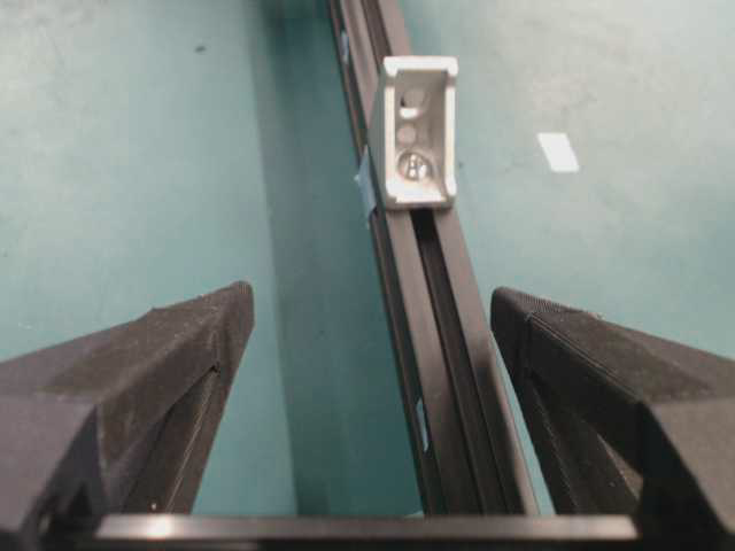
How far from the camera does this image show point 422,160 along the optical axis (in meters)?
0.19

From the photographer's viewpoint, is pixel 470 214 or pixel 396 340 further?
pixel 470 214

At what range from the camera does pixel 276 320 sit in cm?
20.6

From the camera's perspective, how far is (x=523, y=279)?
226 mm

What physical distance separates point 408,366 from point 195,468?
2.28 inches

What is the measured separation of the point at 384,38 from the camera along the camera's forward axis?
0.755 ft

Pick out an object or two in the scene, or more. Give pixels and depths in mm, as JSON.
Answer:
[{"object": "block", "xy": [414, 132], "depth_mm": 196}]

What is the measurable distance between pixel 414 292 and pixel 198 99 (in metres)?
0.12

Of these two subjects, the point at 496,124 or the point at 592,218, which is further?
the point at 496,124

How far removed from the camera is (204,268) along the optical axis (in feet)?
0.70

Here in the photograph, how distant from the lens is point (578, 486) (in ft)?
0.41

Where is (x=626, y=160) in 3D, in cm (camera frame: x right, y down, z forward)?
(9.8, -4.0, 26.2)

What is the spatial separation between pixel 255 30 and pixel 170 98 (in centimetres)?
4.8

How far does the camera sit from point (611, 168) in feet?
0.85

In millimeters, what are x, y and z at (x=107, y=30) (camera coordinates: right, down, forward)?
(-90, -88, 265)

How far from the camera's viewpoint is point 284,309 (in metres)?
0.21

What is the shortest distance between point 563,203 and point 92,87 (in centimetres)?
16.5

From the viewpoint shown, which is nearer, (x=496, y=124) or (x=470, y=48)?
(x=496, y=124)
